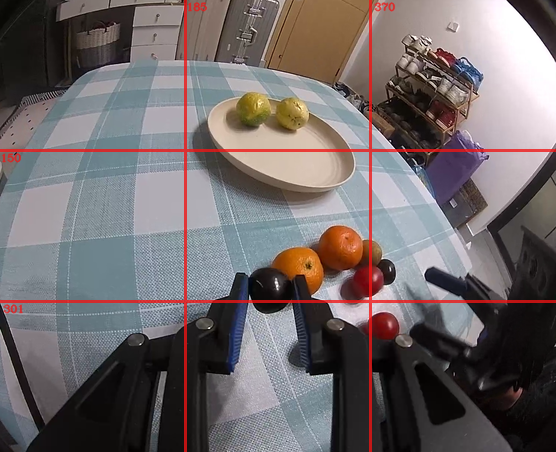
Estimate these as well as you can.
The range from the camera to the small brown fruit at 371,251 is twenty centimetres.
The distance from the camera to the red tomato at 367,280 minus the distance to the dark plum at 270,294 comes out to six centimetres.
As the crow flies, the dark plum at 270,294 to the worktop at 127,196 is sixteen centimetres.
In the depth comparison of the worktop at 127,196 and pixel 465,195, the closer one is the worktop at 127,196.
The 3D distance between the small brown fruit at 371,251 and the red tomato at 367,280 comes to three centimetres.
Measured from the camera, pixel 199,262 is seventeen centimetres away.
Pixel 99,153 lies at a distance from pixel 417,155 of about one hundred eighty-four centimetres.
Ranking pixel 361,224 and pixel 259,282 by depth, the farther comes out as pixel 361,224.
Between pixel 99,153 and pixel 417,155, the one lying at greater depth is pixel 417,155.
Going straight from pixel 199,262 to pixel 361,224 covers nineteen centimetres.
